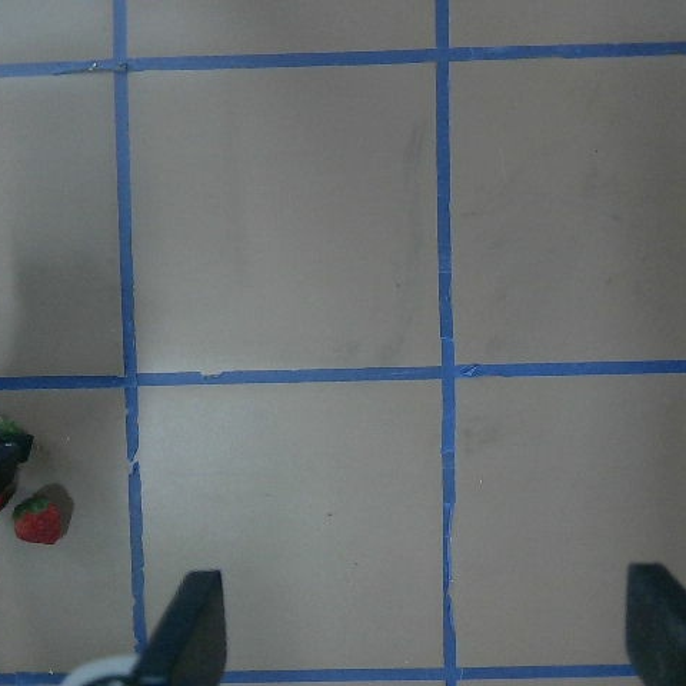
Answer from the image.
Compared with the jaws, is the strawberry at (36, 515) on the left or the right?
In the photo, the strawberry at (36, 515) is found to the left of the gripper.
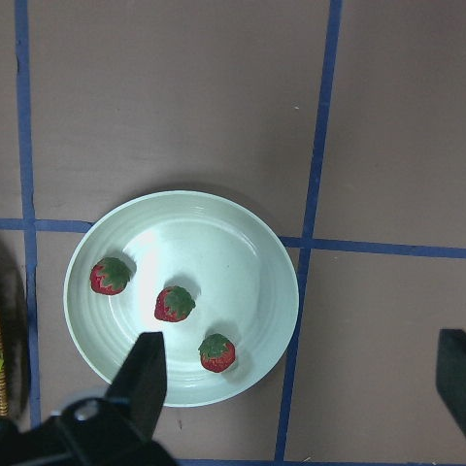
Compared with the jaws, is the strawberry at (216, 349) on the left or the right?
In the photo, the strawberry at (216, 349) is found to the left of the gripper.
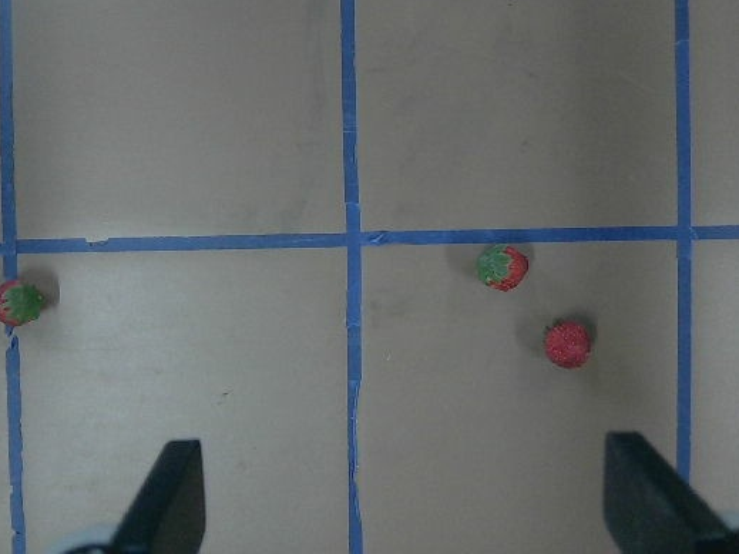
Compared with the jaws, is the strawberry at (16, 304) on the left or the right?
In the photo, the strawberry at (16, 304) is found to the left of the gripper.
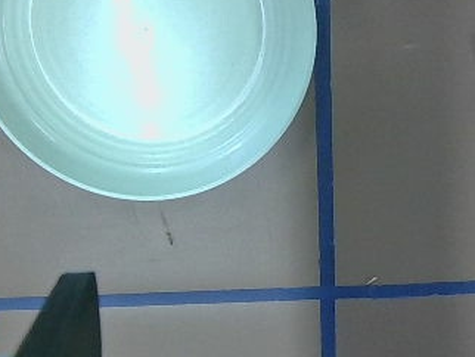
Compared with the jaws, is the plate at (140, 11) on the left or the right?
In the photo, the plate at (140, 11) is found to the left of the gripper.
